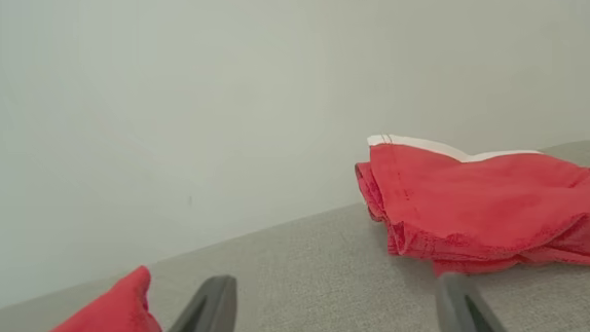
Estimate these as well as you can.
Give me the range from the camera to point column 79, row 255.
Approximately 61.3 centimeters.

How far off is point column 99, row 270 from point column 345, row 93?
Approximately 35.9 centimeters.

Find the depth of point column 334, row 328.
Approximately 26.8 centimeters.

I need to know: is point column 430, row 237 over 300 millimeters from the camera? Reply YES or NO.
NO.

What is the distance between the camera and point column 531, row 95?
Approximately 57.0 centimeters.

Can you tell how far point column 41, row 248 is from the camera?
Approximately 60.8 centimeters.

